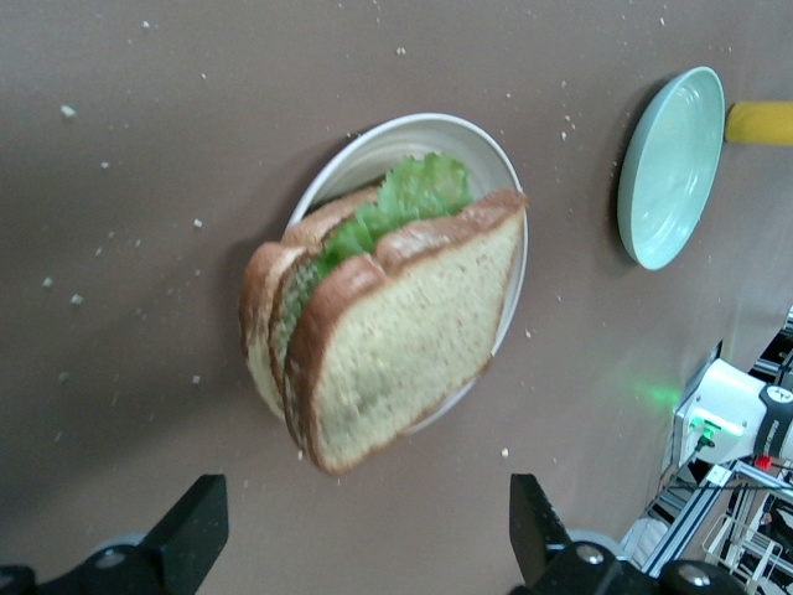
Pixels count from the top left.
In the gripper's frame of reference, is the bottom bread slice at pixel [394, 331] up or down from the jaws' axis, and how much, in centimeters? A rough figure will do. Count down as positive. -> -5
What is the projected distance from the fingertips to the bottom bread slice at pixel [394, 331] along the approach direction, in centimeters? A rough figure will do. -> 4
